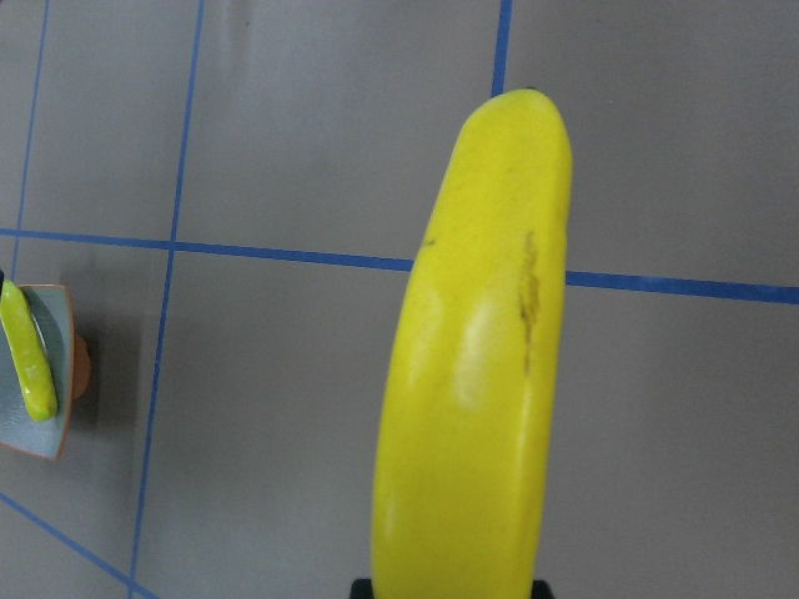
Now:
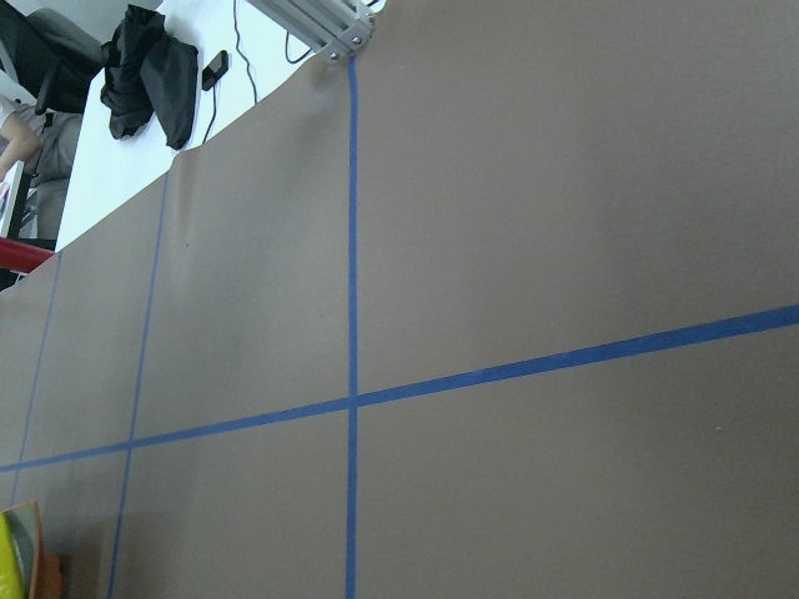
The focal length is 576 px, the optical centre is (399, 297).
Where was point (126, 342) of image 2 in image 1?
[160, 124]
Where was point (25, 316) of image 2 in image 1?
[3, 56]
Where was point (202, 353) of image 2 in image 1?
[273, 163]
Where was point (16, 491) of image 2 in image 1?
[16, 260]
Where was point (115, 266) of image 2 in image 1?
[137, 21]
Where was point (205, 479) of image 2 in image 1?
[276, 304]
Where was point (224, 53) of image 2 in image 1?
out of view
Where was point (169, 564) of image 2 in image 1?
[229, 378]
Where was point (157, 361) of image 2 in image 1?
[207, 157]
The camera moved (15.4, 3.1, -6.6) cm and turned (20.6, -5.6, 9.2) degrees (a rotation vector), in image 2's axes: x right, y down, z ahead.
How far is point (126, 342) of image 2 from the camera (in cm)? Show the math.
Same point in image 1: (160, 124)
Lens distortion: small
Corrected for the turn = (160, 124) rotated by (-20.6, 5.6, -9.2) degrees = (223, 371)
Shift in x = 223 - 126 = 97 px
Pixels from centre = 223 - 399 = -176 px
Depth = (focal length * move right - pixels from centre * move ahead) / shift = (576 * 15.4 - (-176) * (-6.6)) / 97 = (8870.4 - 1161.6) / 97 = 7708.8 / 97 = 79.5 cm
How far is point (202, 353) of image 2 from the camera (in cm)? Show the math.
Same point in image 1: (273, 163)
Lens distortion: small
Corrected for the turn = (273, 163) rotated by (-20.6, 5.6, -9.2) degrees = (330, 389)
Shift in x = 330 - 202 = 128 px
Pixels from centre = 330 - 399 = -69 px
Depth = (focal length * move right - pixels from centre * move ahead) / shift = (576 * 15.4 - (-69) * (-6.6)) / 128 = (8870.4 - 455.4) / 128 = 8415 / 128 = 65.7 cm
